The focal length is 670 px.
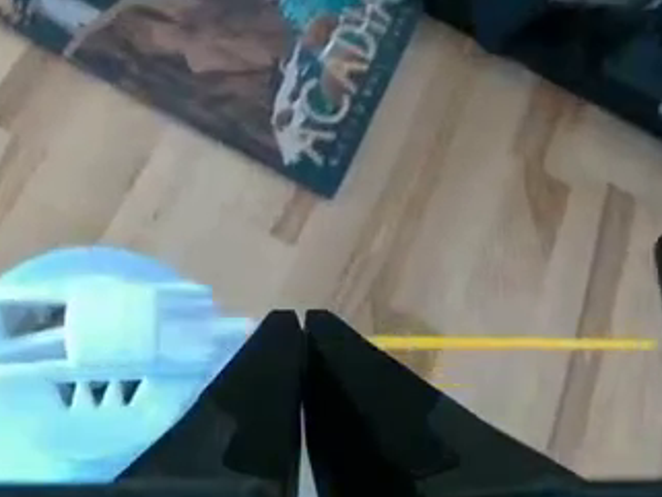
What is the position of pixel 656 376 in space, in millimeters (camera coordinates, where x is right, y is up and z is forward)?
(174, -69, 390)

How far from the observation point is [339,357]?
85 mm

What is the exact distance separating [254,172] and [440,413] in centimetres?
29.1

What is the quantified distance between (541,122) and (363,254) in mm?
152

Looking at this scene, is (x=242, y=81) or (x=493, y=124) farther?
(x=493, y=124)

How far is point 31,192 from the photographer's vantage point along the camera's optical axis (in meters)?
0.311

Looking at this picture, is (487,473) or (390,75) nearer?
(487,473)

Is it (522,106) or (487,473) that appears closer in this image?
(487,473)

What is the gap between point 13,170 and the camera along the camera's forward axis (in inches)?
12.26

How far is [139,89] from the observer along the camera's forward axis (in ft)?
1.126

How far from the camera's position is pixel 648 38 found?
8.93 inches

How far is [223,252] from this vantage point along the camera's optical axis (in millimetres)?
333

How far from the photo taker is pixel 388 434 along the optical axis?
0.067 meters

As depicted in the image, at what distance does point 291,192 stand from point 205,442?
0.298 meters

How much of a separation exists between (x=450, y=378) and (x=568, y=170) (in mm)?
154

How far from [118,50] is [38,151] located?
0.072m

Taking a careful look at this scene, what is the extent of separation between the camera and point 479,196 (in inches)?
15.46

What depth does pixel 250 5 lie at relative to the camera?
377 millimetres

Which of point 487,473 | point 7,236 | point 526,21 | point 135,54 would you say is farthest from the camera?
point 135,54

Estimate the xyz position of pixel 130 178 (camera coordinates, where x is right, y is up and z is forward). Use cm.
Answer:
(-10.2, 3.6, 32.9)

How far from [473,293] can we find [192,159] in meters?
0.166

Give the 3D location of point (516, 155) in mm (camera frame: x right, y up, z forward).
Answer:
(108, 55, 411)

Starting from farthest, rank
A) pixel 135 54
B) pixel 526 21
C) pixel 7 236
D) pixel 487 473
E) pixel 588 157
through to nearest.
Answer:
pixel 588 157, pixel 135 54, pixel 7 236, pixel 526 21, pixel 487 473
